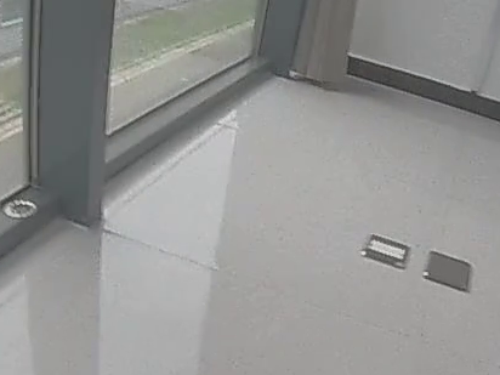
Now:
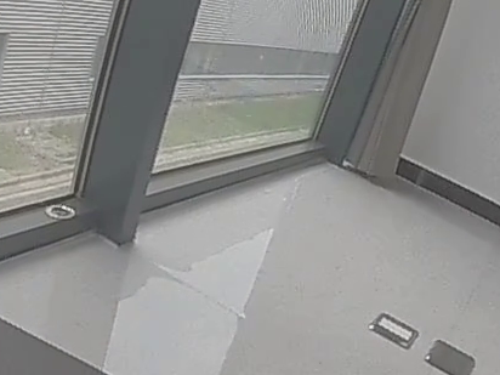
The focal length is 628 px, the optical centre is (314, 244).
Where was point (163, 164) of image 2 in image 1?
[113, 128]
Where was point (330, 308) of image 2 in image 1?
[318, 242]
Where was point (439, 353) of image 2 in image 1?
[435, 266]
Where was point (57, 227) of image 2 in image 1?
[22, 226]
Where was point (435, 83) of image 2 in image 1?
out of view
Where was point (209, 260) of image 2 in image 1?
[184, 219]
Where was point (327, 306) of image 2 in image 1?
[314, 241]
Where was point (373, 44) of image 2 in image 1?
out of view
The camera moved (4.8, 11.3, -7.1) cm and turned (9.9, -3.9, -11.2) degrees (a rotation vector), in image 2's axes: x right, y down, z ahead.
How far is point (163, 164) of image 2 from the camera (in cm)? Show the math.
Same point in image 1: (113, 128)
Lens distortion: too large to triangulate
Estimated depth ≈ 182.7 cm
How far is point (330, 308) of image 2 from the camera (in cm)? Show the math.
Same point in image 1: (318, 242)
Lens distortion: small
Corrected for the turn = (318, 242) rotated by (-9.9, 3.9, 11.2) degrees = (351, 356)
Shift in y = 356 − 308 = 48 px
Pixels from centre = 356 − 244 = 112 px
Depth = (focal length × move down − pixels from centre × move ahead) / shift = (628 × 11.3 − 112 × (-7.1)) / 48 = (7096.4 − (-795.2)) / 48 = 7891.6 / 48 = 164.4 cm
